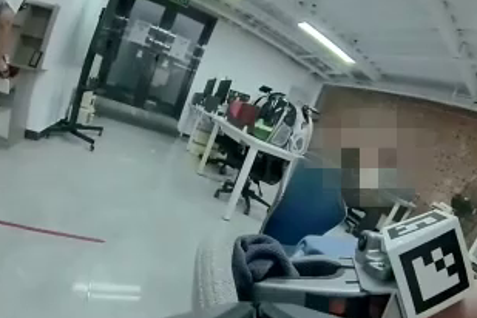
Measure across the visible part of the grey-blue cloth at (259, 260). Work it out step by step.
Real size ≈ 5.1 cm
Opposite edges: (233, 274), (283, 249)
Size in the image = √((283 − 233)² + (274 − 249)²) = 56 px
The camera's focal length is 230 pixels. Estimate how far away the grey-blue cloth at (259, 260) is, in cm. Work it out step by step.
Depth = focal length × real size / size in the image = 230 × 5.1 / 56 = 20.9 cm
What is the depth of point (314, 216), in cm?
107.4
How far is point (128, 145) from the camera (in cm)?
294.5
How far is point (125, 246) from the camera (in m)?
1.25
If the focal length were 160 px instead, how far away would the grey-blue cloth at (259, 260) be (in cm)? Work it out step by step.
Depth = focal length × real size / size in the image = 160 × 5.1 / 56 = 14.6 cm
